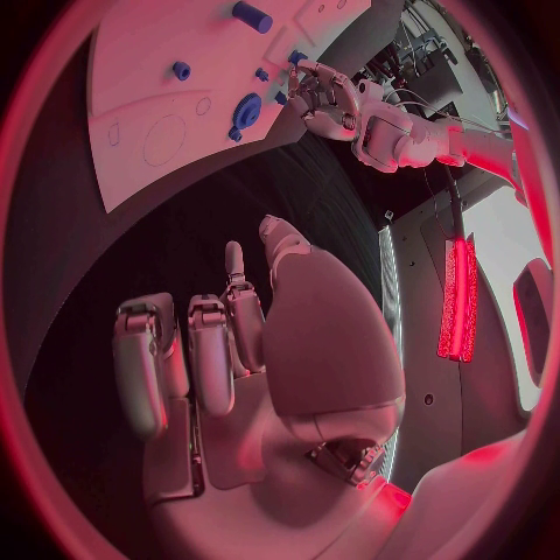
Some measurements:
For the surface at (144, 197) versus the surface at (384, 232), closer to the camera is the surface at (144, 197).
Given the surface at (397, 202) and the surface at (258, 144), the farther one from the lens is the surface at (397, 202).
The distance of the surface at (405, 319) from the surface at (411, 348) is about 294 millimeters.
Along the camera's viewing axis, the surface at (411, 348) is 1098 millimeters out.
Along the camera's viewing axis, the surface at (405, 319) is 1307 millimeters out.
The distance between the lens and the surface at (288, 124) is 433 millimeters.
